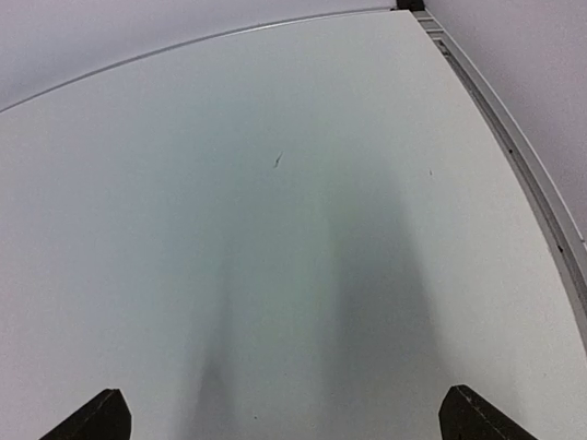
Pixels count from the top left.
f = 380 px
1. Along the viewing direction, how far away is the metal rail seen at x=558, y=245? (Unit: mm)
163 mm
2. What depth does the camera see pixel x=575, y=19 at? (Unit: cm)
14.5 cm
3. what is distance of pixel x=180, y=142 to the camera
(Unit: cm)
25.3 cm
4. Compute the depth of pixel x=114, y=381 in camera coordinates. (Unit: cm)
15.6 cm
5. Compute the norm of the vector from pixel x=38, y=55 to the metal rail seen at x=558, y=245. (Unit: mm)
553 mm
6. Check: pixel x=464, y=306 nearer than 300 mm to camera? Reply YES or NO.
YES
